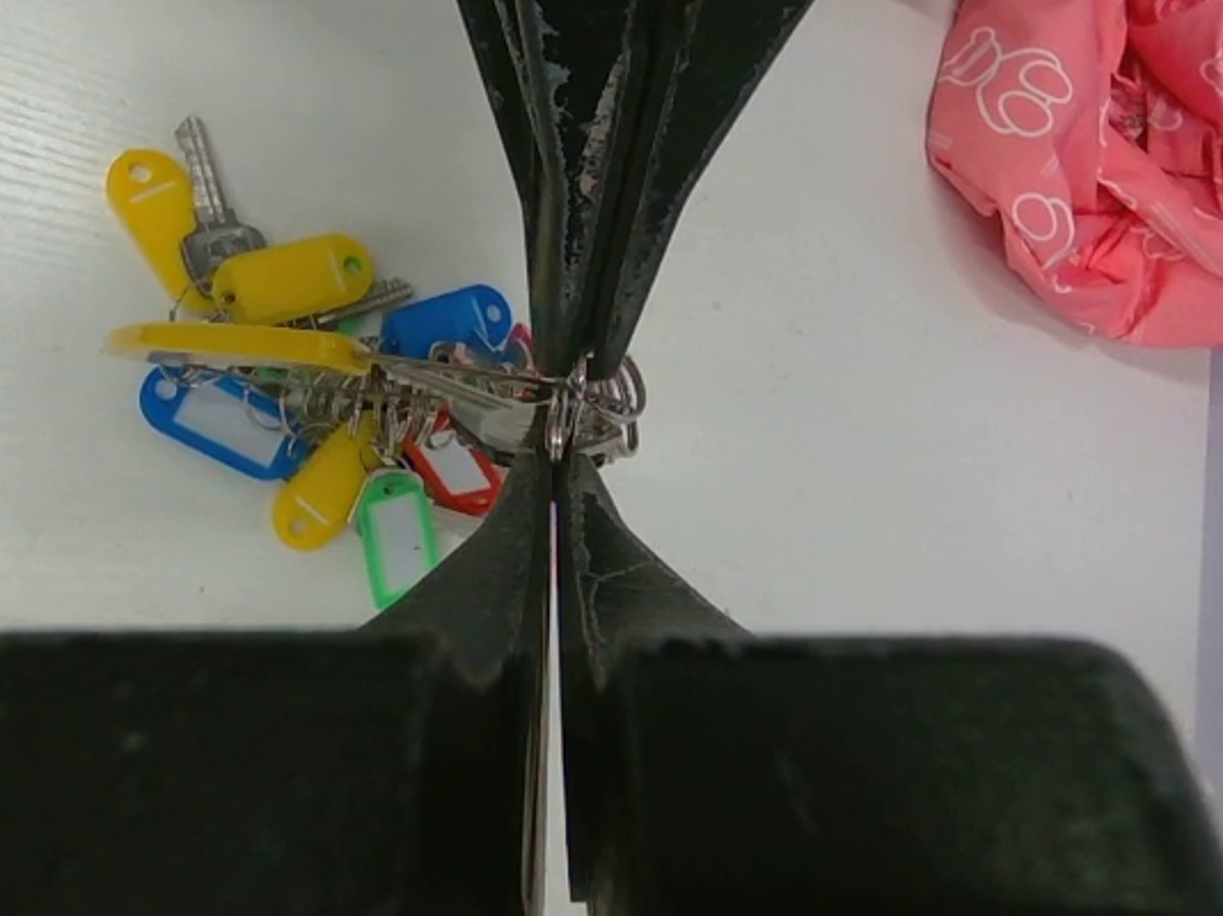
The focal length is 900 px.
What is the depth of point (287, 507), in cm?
26.1
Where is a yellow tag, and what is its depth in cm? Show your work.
Location: (280, 285)
Opposite edges: (216, 299), (369, 261)
Apparent size = sqrt((369 - 216)^2 + (299 - 261)^2) = 158 px
Physical size: about 4.5 cm
Distance = focal length * physical size / apparent size = 900 * 4.5 / 158 = 25.6 cm
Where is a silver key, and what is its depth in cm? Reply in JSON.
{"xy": [218, 239], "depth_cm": 25.5}
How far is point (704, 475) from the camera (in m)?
0.349
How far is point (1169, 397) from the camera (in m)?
0.540
